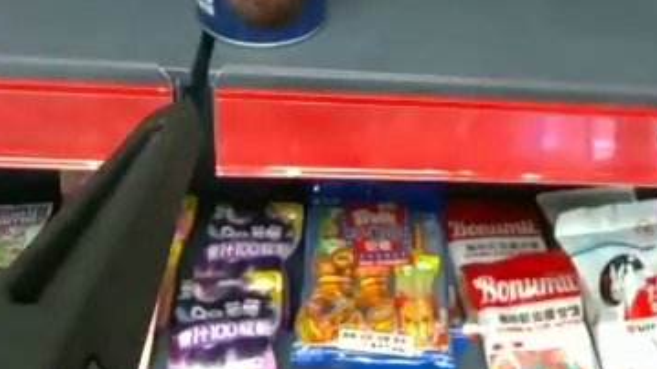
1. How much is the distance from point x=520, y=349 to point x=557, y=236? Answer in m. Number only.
0.148
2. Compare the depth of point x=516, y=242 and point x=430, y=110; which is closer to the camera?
point x=430, y=110
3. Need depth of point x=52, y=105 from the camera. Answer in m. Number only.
0.270
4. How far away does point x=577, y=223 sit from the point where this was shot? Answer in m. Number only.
0.679
